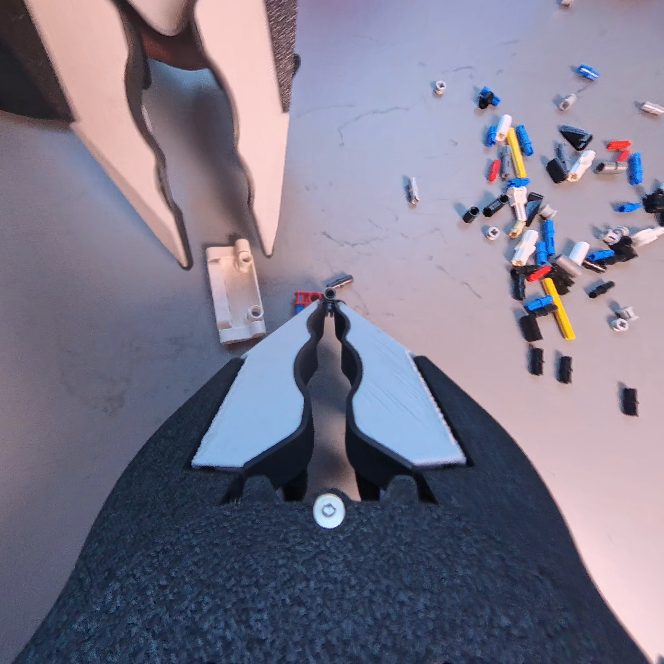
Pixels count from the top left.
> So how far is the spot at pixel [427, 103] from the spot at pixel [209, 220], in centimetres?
17.6 centimetres
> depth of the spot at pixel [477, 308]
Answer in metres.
0.171 metres
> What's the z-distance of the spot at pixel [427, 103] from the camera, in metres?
0.201 metres
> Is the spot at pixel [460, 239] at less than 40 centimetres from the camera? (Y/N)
Y
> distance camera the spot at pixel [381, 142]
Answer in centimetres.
19.1 centimetres
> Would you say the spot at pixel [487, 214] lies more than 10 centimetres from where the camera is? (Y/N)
Y
